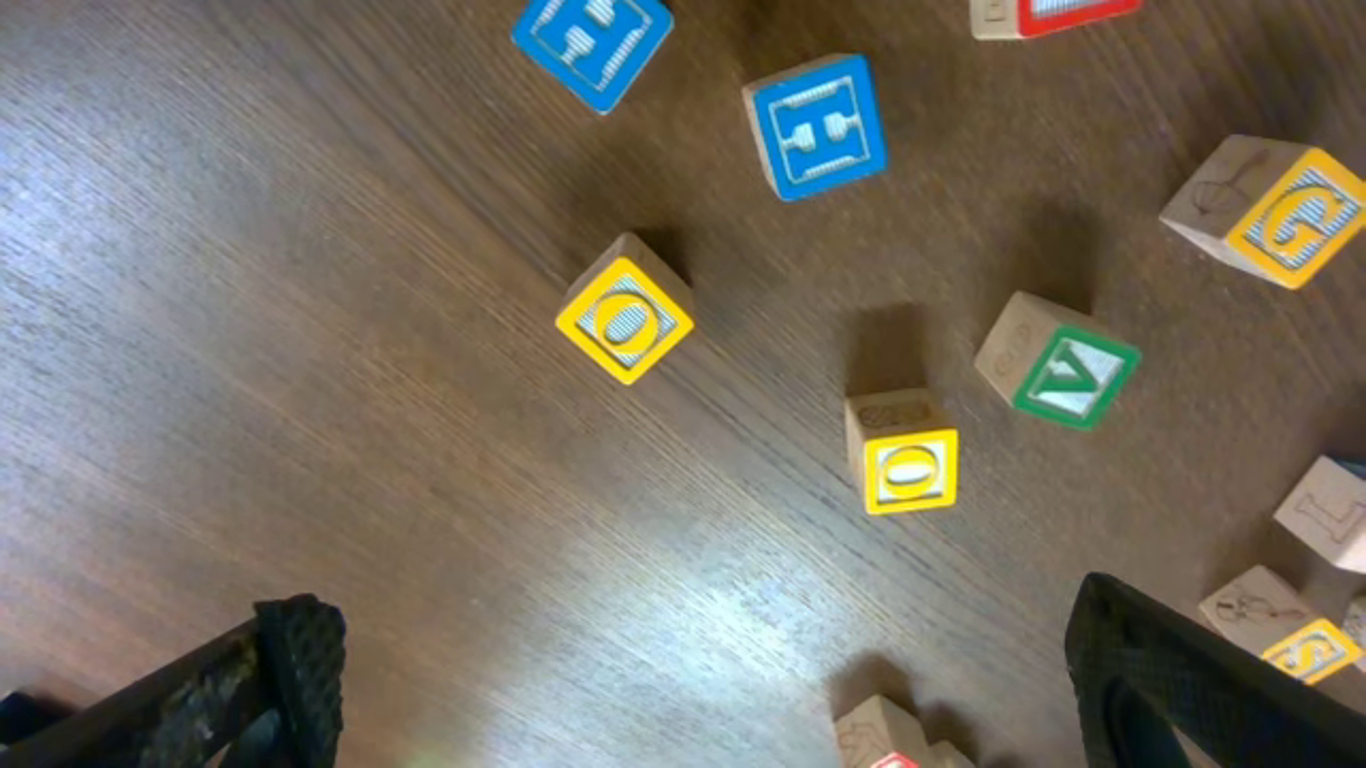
Nudge the wooden letter block seen at (624, 318) a little leftward in the picture: are the yellow-faced wooden block seen at (899, 427) and the wooden letter block seen at (624, 318) then further apart or closer together?
1. further apart
2. closer together
-> 1
To tow the green-edged block seen at (1074, 382) toward the nearer side edge of the picture, do you pull it right?
1. no
2. yes
-> 2
Of the two upright gridlines in a rule-of-thirds overlay, which one, left or right, is more distant from the green-edged block seen at (1074, 382)?
1. right
2. left
-> 2
If this photo were flipped upside down, would the blue block seen at (814, 107) appear above the wooden letter block seen at (624, 318)?
1. no
2. yes
-> 1
If you covered the left half of this photo with your hand, would most of the yellow-faced wooden block seen at (899, 427) still be visible?
1. yes
2. no
-> 1
